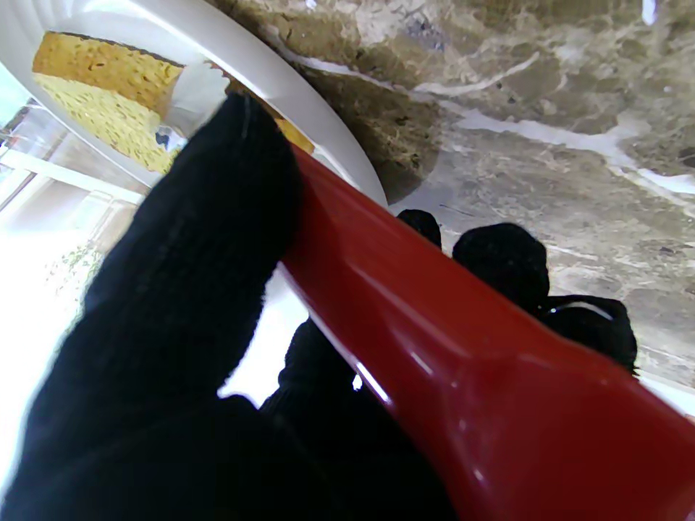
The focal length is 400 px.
Question: How far into the scene is the red handle @ (441, 340), counting from the camera? Tell me briefly.
Answer: Measured from the camera, the red handle @ (441, 340) is 7.3 cm away.

Question: Along the viewing direction, how far away is the bread @ (100, 87)? Tell me briefly.
Answer: The bread @ (100, 87) lies at roughly 20.9 cm from the camera.

Question: So how far away from us is the spot at pixel (203, 71) in this picture? Tell me briefly.
Answer: The spot at pixel (203, 71) lies at roughly 19.0 cm from the camera.

Question: Let me know the depth of the spot at pixel (64, 45). Tell me briefly.
Answer: From where the picture was taken, the spot at pixel (64, 45) is about 21.6 cm away.

Question: Depth to the spot at pixel (638, 208), please. Tell me briefly.
Answer: Along the camera's viewing axis, the spot at pixel (638, 208) is 16.5 cm out.

Question: depth of the spot at pixel (212, 205)
Tell me briefly.
Answer: In camera coordinates, the spot at pixel (212, 205) has a depth of 7.1 cm.

Question: Quick one: depth of the spot at pixel (514, 217)? Tell me briefly.
Answer: The spot at pixel (514, 217) lies at roughly 21.2 cm from the camera.

Question: Estimate the camera's range to the spot at pixel (567, 90). Tell me briefly.
Answer: The depth of the spot at pixel (567, 90) is 13.1 cm.

